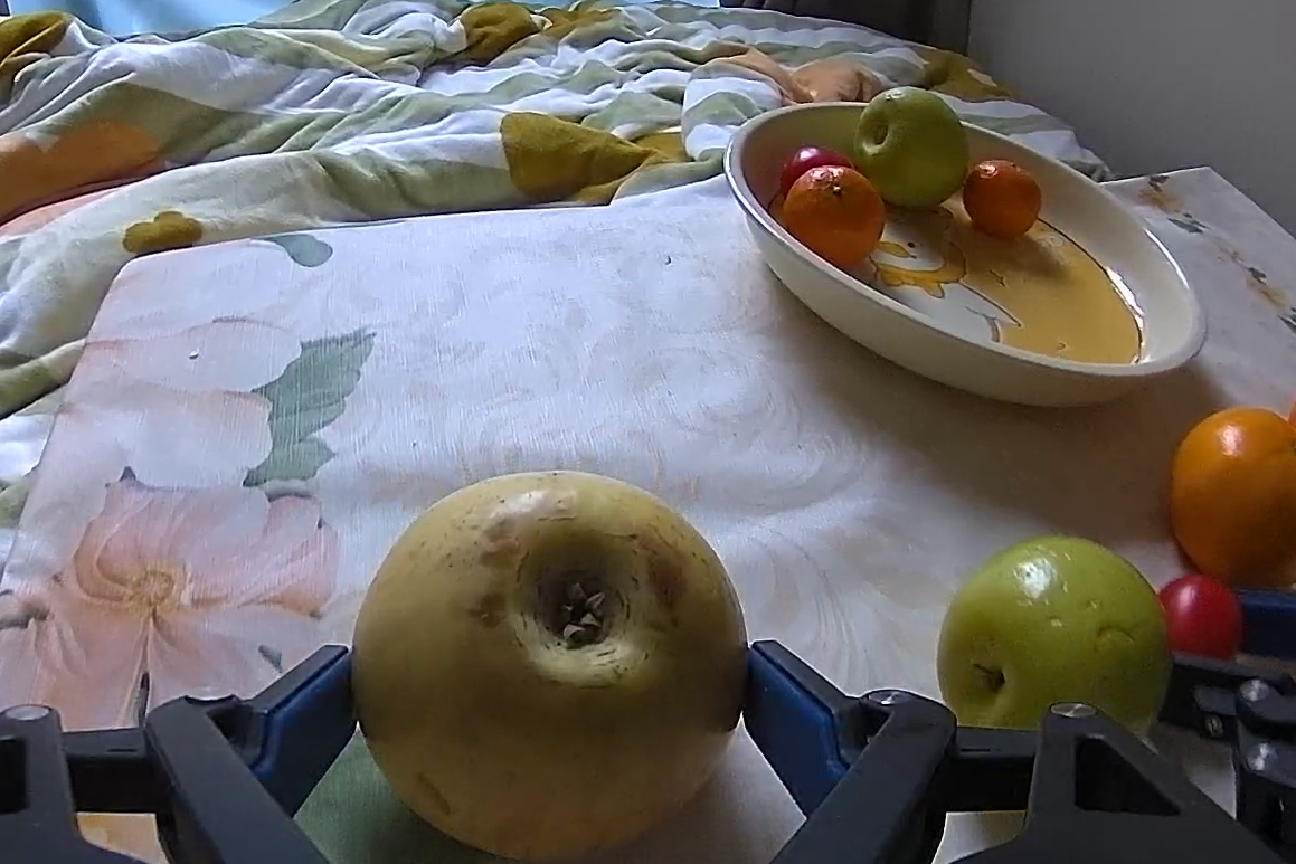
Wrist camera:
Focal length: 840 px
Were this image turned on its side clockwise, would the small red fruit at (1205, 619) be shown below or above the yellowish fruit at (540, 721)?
below
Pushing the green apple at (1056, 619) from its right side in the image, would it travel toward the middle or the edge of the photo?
the middle
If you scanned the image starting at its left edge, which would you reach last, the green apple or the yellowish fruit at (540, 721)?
the green apple
